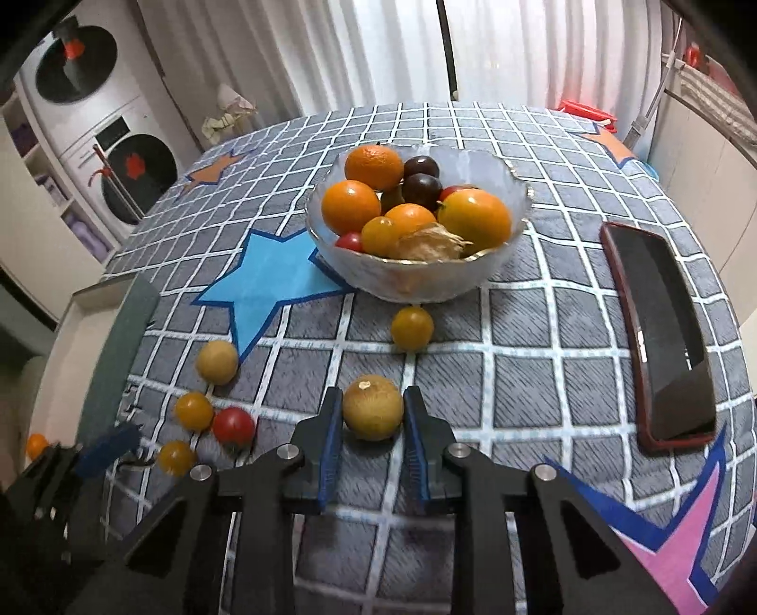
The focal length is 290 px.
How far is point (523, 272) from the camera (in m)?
0.155
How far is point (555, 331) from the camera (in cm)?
13.2
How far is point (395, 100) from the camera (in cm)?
109.8
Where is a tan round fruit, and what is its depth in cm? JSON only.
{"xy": [373, 413], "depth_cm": 10.6}
